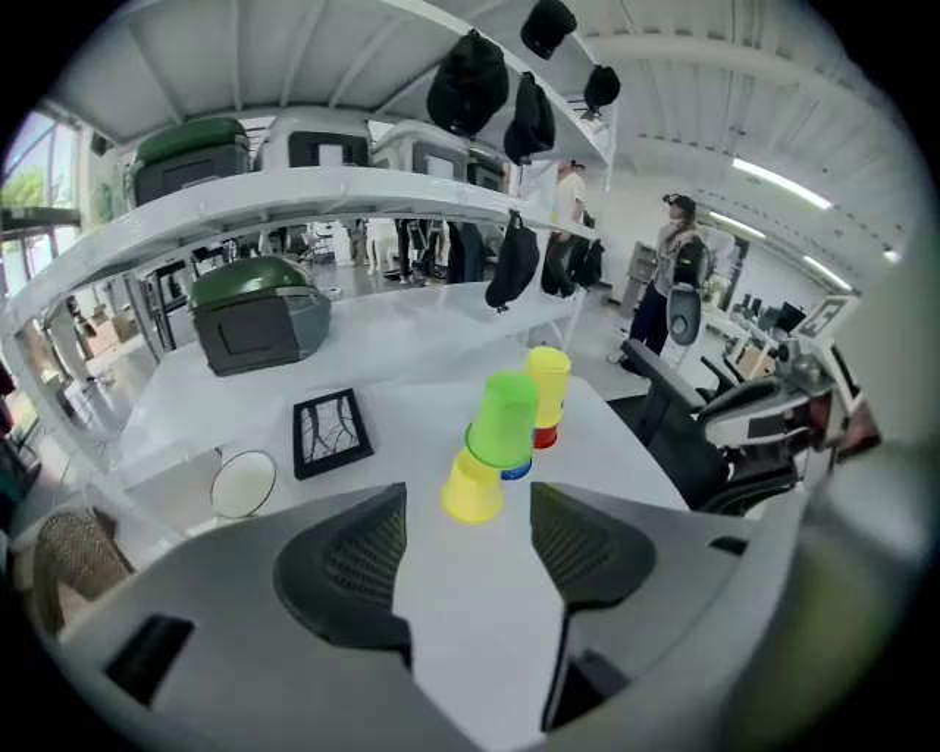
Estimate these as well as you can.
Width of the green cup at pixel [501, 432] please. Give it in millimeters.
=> I'd estimate 51 mm.
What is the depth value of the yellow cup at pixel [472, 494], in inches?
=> It's 8.1 in away.
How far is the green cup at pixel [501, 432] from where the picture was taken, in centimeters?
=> The green cup at pixel [501, 432] sits about 19.0 cm away.
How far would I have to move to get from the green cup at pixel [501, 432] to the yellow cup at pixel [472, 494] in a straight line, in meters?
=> Straight line: 0.075 m.
